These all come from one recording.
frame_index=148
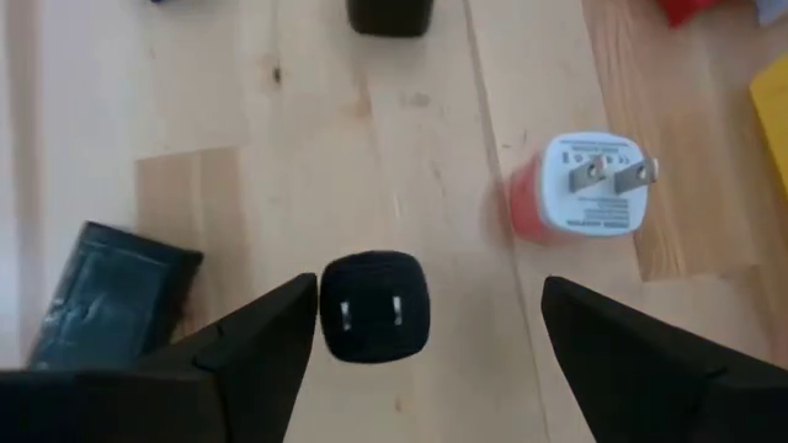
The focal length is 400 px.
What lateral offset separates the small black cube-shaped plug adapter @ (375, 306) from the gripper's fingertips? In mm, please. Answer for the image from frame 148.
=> Left 16 mm
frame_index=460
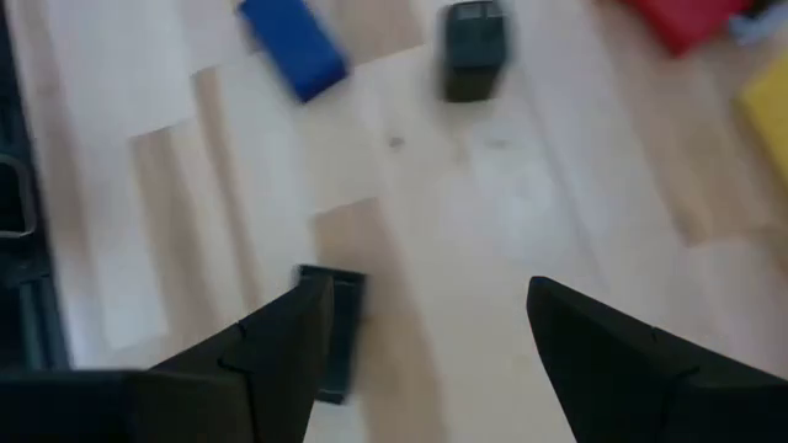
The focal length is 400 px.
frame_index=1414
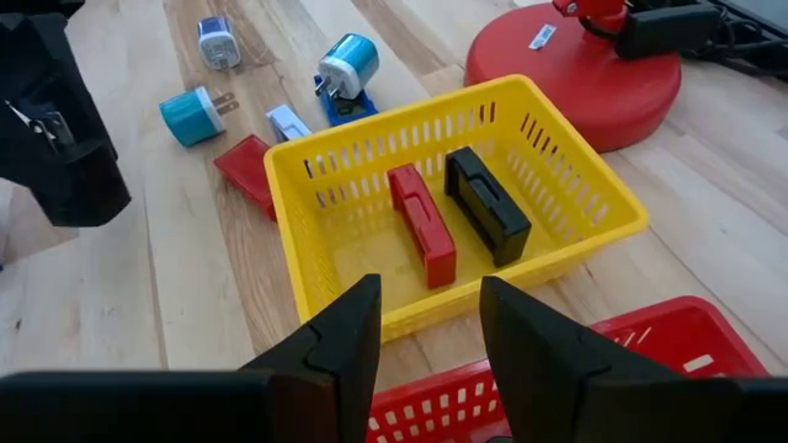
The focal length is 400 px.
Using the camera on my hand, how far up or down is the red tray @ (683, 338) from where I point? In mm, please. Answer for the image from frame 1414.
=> Down 43 mm
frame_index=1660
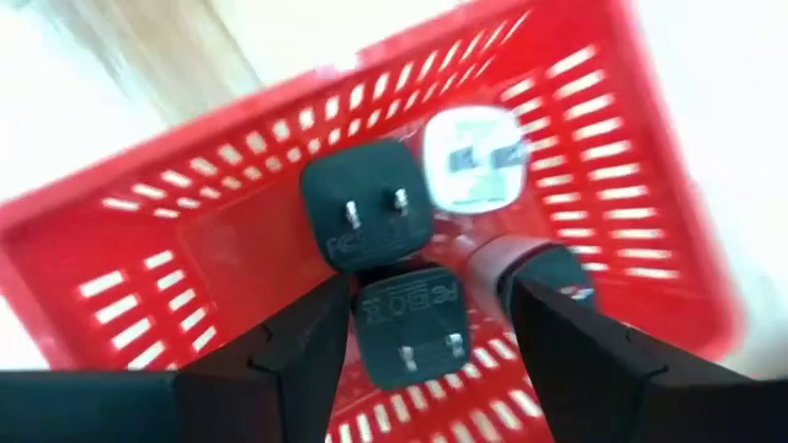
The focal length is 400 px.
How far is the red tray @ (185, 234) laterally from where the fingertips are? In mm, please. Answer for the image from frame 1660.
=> Left 80 mm
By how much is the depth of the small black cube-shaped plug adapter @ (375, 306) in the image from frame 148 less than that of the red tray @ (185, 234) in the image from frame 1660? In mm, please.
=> 28 mm
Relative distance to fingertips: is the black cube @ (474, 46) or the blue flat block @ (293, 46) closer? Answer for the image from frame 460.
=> The black cube
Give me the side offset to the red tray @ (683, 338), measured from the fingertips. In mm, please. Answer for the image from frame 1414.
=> Right 104 mm
